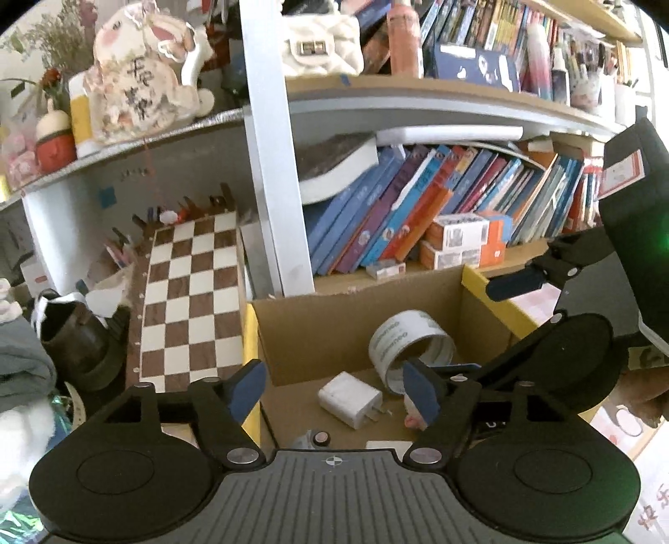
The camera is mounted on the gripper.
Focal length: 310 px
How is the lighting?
The scene is brightly and fairly evenly lit.

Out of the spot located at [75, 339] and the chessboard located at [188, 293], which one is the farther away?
The chessboard.

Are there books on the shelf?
Yes, there are books on the shelf.

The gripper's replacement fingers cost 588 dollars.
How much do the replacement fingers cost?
588 dollars

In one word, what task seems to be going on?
Packing

